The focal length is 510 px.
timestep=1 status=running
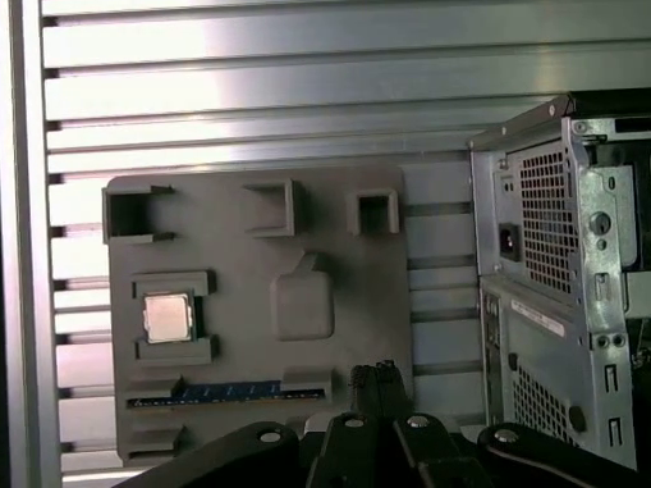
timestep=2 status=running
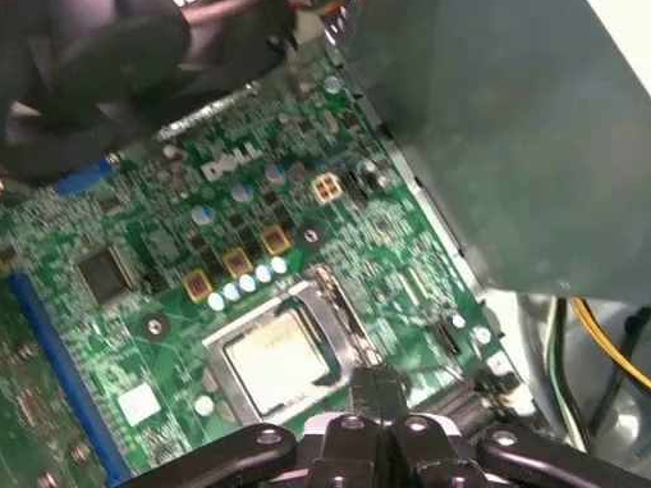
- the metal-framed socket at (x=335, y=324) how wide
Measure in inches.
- I'd put it at 2.3 inches.
